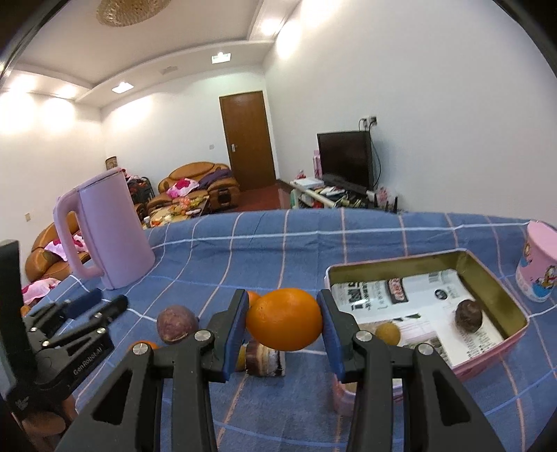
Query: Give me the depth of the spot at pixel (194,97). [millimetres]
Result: approx. 3261 millimetres
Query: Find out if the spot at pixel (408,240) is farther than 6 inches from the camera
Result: yep
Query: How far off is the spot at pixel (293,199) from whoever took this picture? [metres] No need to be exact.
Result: approx. 2.59 metres
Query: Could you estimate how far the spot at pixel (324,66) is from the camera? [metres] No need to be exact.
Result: approx. 1.61 metres
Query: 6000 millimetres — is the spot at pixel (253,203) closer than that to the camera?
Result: yep
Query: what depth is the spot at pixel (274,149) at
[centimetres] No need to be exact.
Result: approx. 411 centimetres
